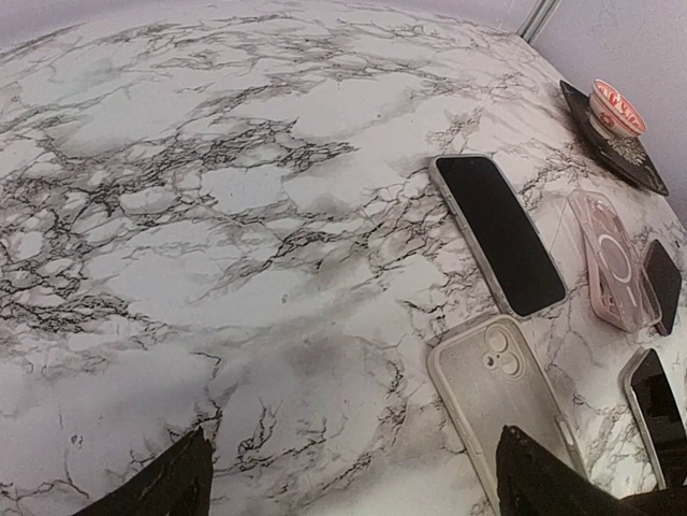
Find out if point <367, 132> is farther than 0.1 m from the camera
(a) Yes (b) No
a
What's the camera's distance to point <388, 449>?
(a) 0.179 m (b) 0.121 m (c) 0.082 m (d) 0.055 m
a
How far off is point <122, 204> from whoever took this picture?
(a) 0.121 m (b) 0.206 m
b
